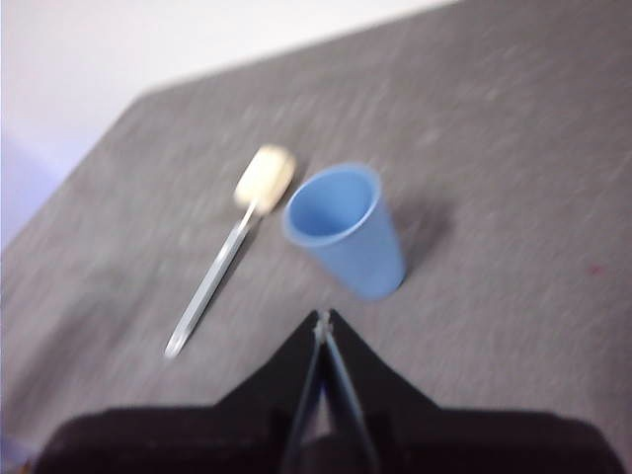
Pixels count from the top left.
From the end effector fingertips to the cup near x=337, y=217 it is 27.4 centimetres.
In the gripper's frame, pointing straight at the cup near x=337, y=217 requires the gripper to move down.
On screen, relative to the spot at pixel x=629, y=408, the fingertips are higher.
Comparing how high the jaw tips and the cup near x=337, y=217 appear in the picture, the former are lower.
